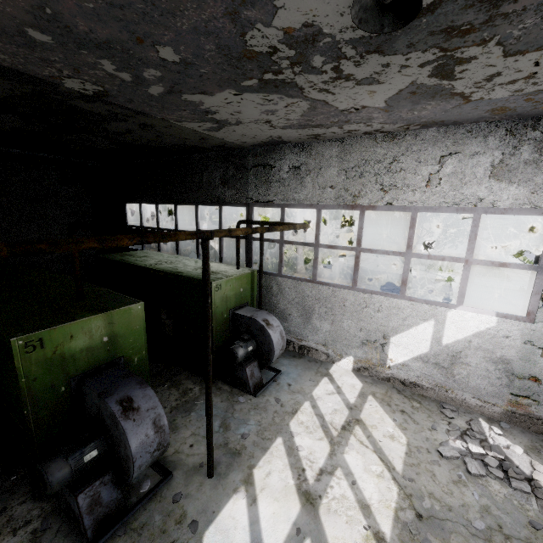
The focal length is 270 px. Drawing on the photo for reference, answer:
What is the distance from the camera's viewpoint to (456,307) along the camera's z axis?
6832 mm

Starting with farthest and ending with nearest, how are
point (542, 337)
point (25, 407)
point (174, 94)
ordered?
point (542, 337) > point (174, 94) > point (25, 407)

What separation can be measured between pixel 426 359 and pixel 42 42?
974cm

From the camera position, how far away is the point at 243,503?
4.63 metres

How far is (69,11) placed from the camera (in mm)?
2920

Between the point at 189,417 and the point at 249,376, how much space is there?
175 cm

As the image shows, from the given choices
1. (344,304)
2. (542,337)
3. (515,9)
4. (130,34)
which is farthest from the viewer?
(344,304)

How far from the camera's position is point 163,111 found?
5930mm

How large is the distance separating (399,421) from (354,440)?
141cm

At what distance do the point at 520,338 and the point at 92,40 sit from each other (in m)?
9.53

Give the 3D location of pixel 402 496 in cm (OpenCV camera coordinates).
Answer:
(233, 401, 483)

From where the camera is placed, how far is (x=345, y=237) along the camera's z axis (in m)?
29.1

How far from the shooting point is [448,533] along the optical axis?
169 inches

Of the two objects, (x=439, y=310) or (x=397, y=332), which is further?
(x=397, y=332)

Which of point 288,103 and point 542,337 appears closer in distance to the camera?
point 288,103

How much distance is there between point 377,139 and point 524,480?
7964 mm

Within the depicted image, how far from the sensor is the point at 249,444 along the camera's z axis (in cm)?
580

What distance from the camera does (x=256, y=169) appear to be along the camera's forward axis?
922 cm

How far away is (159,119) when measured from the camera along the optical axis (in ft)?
21.2

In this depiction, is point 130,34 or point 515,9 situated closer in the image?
point 515,9

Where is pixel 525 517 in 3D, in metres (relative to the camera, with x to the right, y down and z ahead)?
(4.27, 4.13, 4.57)

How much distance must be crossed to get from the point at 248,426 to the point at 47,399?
3.92m

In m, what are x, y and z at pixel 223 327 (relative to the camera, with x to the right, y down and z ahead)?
(-1.37, 1.61, 7.77)
